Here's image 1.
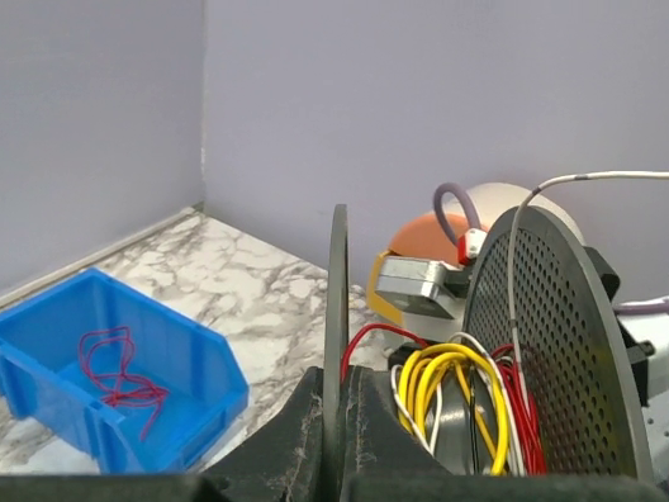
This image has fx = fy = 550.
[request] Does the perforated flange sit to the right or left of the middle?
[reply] Right.
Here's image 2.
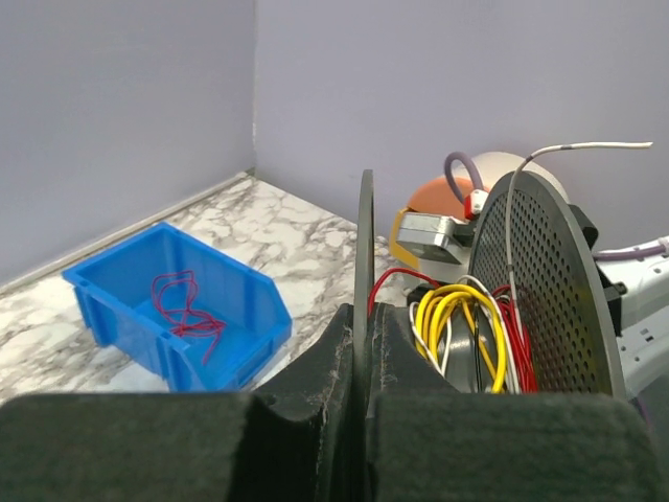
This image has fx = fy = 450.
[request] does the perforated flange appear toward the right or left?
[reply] Right.
